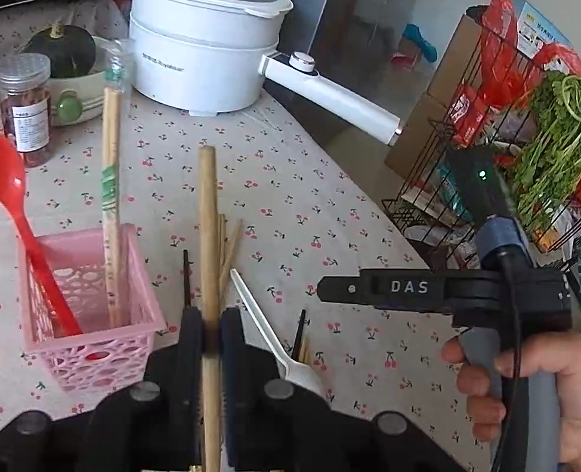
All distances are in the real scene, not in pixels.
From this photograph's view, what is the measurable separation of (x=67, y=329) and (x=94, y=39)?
1.381ft

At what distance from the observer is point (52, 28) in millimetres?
326

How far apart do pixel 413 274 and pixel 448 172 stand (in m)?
0.408

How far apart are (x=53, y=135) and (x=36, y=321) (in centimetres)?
30.7

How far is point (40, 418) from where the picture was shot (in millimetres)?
59

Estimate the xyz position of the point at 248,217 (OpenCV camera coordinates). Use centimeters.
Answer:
(-4.6, -2.0, 39.9)

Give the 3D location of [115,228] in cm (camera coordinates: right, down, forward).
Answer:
(-10.2, -0.4, 19.8)

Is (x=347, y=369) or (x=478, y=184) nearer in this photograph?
(x=478, y=184)

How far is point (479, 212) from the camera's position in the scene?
7.62 inches

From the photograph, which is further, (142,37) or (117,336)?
(142,37)

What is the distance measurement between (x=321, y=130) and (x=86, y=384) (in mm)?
943

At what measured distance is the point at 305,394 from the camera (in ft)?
0.264

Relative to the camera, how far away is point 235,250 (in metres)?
0.363

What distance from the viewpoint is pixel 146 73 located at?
17.16 inches

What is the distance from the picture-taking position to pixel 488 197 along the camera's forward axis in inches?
7.54

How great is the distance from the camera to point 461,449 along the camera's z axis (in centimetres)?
29.2

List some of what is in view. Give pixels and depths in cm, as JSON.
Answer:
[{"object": "red spoon", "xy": [18, 216], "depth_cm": 16.5}, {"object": "pink basket", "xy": [92, 311], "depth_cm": 24.3}, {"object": "cherry-print tablecloth", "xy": [286, 186], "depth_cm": 45.9}]

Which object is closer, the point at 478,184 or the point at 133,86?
the point at 478,184
